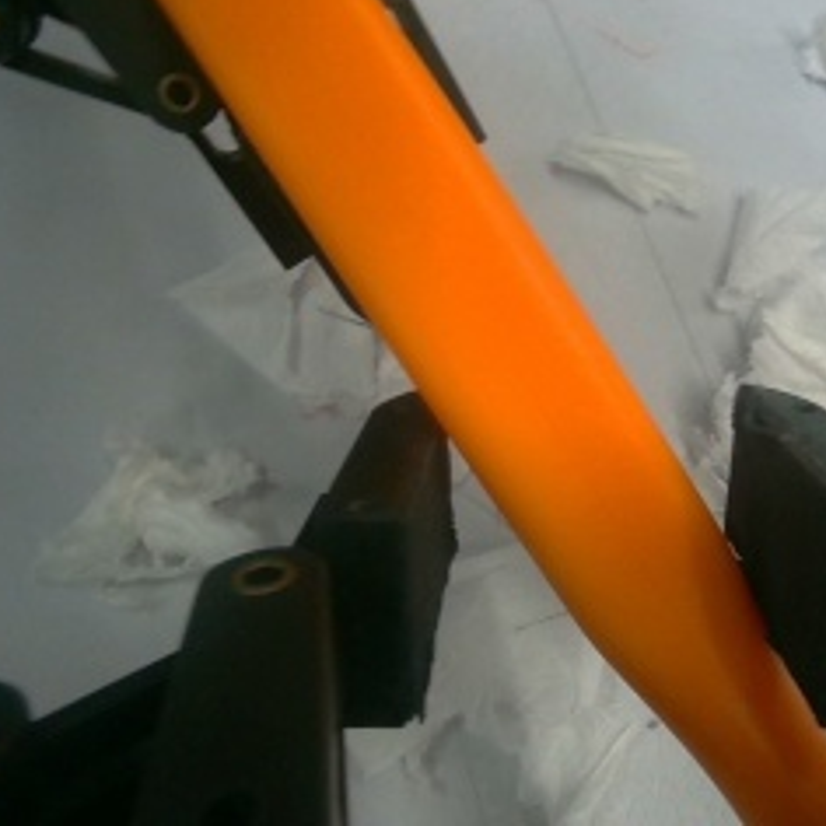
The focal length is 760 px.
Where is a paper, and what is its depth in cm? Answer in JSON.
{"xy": [642, 169], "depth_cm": 23.3}
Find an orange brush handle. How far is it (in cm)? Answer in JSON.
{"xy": [341, 110], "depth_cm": 7.8}
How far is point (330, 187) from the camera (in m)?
0.08
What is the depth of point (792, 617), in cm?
8.1
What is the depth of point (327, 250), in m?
0.08
